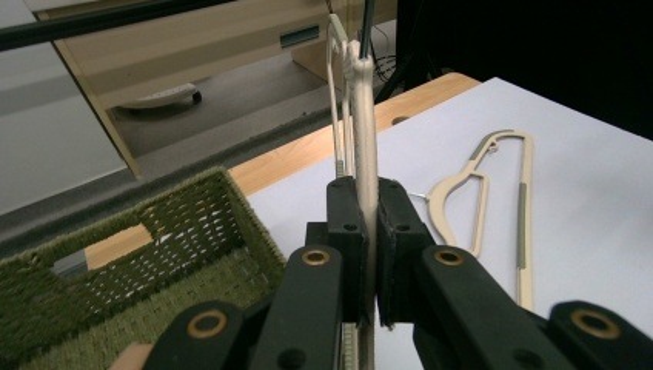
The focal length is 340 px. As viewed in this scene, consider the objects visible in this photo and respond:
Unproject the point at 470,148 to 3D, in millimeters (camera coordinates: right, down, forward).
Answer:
(231, -59, 538)

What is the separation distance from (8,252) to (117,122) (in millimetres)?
797

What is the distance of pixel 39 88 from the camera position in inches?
41.87

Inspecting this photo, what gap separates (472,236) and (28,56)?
4.326 feet

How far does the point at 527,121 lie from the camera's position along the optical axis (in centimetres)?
58.7

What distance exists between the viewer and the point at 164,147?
1.568 metres

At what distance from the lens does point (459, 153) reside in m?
0.530

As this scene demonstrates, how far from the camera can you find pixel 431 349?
0.232 ft

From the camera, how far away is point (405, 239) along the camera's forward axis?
0.079 metres

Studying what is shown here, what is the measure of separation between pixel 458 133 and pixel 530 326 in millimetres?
560

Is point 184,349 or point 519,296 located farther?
point 519,296

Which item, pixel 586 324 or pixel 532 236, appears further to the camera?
pixel 532 236

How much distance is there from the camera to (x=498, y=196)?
461 millimetres

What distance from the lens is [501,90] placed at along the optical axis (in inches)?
26.19

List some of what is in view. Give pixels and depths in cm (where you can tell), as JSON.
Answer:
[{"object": "green woven basket", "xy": [116, 284], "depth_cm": 34.5}, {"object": "cream hanger", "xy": [362, 116]}]

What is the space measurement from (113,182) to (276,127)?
0.746m

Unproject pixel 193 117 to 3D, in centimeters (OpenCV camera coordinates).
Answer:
(-69.7, -35.0, 173.9)

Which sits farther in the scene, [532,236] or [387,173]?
[387,173]
